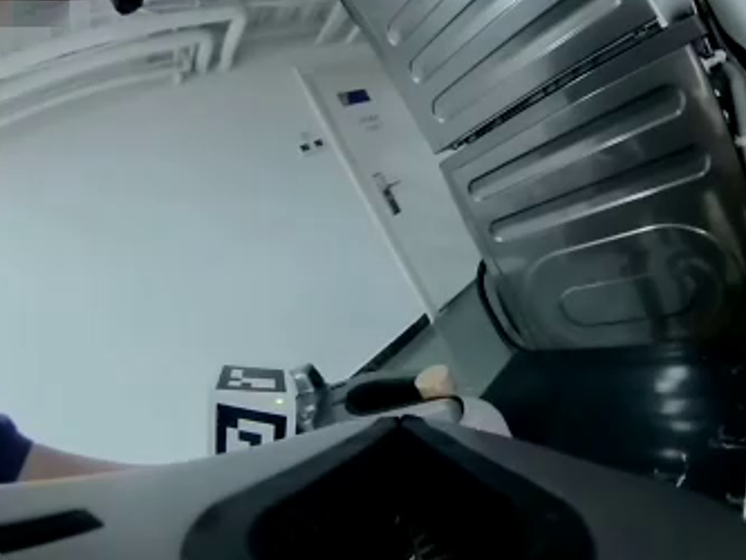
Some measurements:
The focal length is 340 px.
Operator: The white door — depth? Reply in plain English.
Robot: Seen from the camera, the white door lies at a depth of 248.5 cm.
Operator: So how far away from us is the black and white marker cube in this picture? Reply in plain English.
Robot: The distance from the camera to the black and white marker cube is 20.5 cm.
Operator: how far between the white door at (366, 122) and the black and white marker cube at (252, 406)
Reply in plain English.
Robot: The direct distance between the white door at (366, 122) and the black and white marker cube at (252, 406) works out to 252.8 cm.
